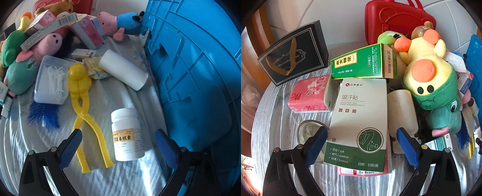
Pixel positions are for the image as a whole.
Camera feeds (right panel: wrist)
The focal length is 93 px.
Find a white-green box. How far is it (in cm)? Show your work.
Location: (358, 125)
Edges: (331, 120), (387, 126)
Size in the image = √((387 − 331)² + (126 − 120)²) = 56 px
Actual size ≈ 7.4 cm
Depth = focal length × actual size ÷ size in the image = 93 × 7.4 ÷ 56 = 12.3 cm
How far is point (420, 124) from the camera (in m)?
0.182
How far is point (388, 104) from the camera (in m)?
0.153
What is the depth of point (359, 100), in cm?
13.4
